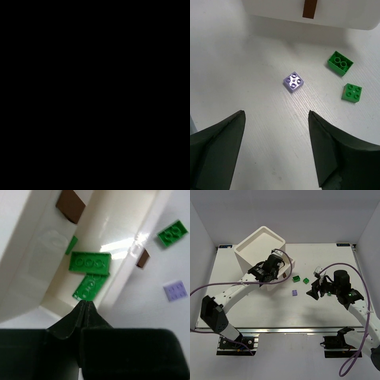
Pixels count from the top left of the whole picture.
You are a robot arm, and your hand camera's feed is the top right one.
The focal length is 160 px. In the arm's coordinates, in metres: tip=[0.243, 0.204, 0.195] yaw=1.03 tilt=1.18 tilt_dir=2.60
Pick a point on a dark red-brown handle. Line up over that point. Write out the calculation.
Dark red-brown handle: at (309, 8)
Where the gripper would land: (280, 130)
Gap right in the image ~ 0.049 m
Gap up in the image ~ 0.187 m
Image right, in the arm's axes = (cos(yaw), sin(yaw)) = (cos(1.03), sin(1.03)) = (0.515, 0.857)
Image up, in the arm's axes = (-sin(yaw), cos(yaw)) = (-0.857, 0.515)
Move = gap right * image right + gap up * image up = 0.049 * (0.515, 0.857) + 0.187 * (-0.857, 0.515) = (-0.135, 0.138) m
Target = tip + move = (0.243, 0.204) + (-0.135, 0.138) = (0.108, 0.342) m
Distance to move = sqrt((-0.135)**2 + 0.138**2) = 0.193 m
Lined up to begin with (within 0.02 m)? 0.193 >= 0.02, so no
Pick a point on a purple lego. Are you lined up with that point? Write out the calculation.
Purple lego: at (293, 82)
Where the gripper would land: (280, 130)
Gap right in the image ~ 0.027 m
Gap up in the image ~ 0.099 m
Image right, in the arm's axes = (cos(yaw), sin(yaw)) = (cos(1.03), sin(1.03)) = (0.515, 0.857)
Image up, in the arm's axes = (-sin(yaw), cos(yaw)) = (-0.857, 0.515)
Move = gap right * image right + gap up * image up = 0.027 * (0.515, 0.857) + 0.099 * (-0.857, 0.515) = (-0.071, 0.074) m
Target = tip + move = (0.243, 0.204) + (-0.071, 0.074) = (0.172, 0.278) m
Distance to move = sqrt((-0.071)**2 + 0.074**2) = 0.103 m
Lined up (within 0.02 m)? 0.103 >= 0.02, so no
